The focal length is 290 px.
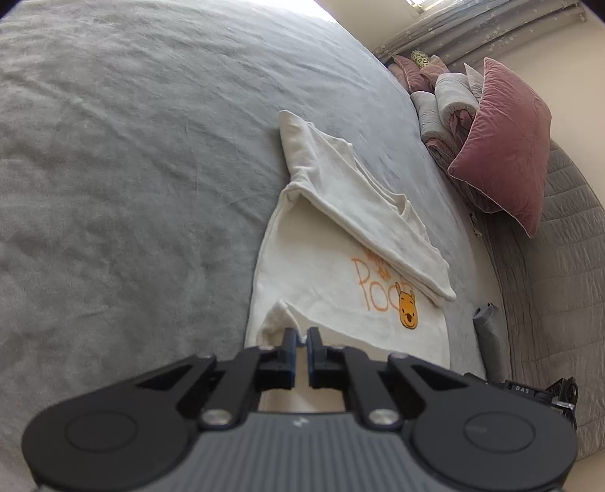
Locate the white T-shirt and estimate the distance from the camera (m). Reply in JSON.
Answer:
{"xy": [325, 298], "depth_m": 0.244}

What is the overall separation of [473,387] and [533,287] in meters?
1.126

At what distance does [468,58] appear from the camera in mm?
1723

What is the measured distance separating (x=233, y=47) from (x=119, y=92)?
0.697ft

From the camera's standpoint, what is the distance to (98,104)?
0.157 m

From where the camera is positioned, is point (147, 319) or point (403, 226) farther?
point (403, 226)

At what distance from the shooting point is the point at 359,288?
0.285 m

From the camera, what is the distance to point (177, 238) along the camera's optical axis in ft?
0.565

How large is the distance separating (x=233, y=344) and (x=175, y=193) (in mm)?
110

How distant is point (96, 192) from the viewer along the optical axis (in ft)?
0.463

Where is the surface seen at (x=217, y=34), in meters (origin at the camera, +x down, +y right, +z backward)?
(-0.299, -0.117, -0.305)

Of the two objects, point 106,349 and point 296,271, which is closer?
point 106,349

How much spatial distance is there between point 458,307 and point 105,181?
0.613 m

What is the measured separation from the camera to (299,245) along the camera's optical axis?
0.246 meters

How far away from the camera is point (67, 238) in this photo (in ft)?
0.392

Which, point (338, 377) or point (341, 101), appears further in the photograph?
point (341, 101)

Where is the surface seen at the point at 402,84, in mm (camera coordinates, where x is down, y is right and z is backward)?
(-1090, 666, -1606)

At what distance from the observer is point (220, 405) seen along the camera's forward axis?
62mm

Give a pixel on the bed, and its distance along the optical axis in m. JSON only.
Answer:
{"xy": [124, 196], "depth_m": 0.154}
